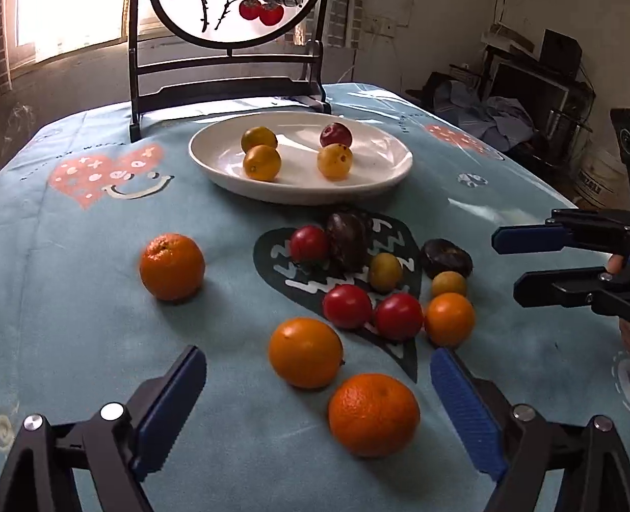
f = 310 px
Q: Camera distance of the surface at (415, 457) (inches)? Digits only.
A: 5.3
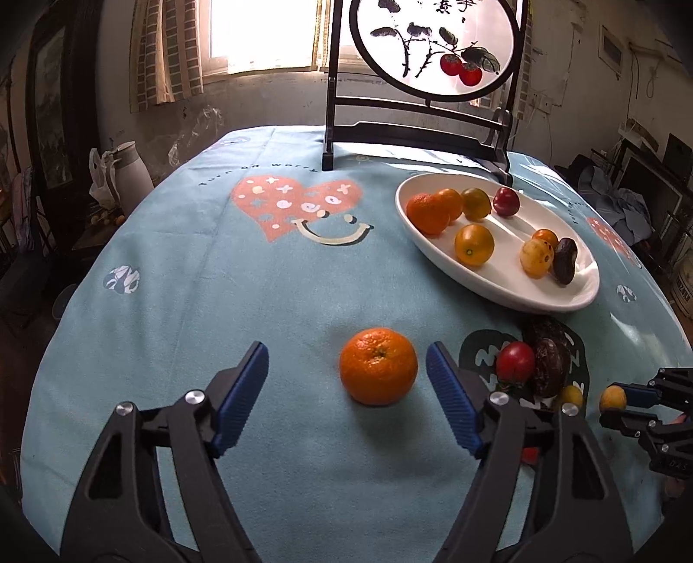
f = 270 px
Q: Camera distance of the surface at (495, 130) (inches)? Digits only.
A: 16.7
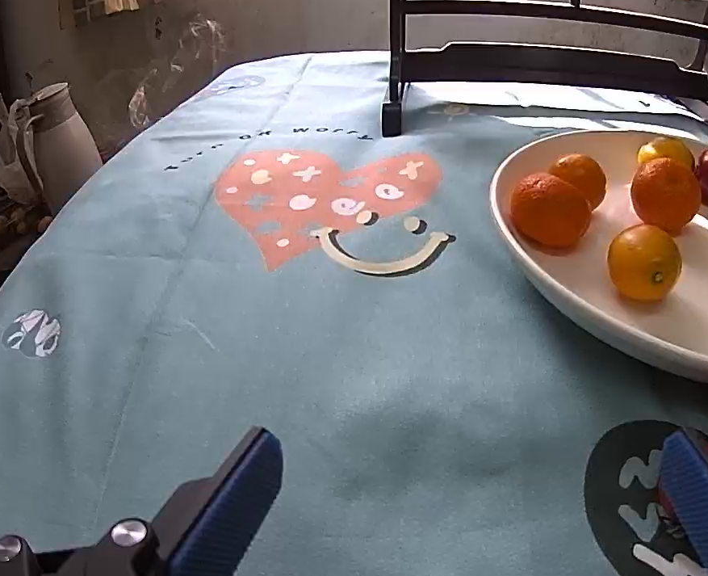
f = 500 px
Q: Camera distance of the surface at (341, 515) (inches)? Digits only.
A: 6.5
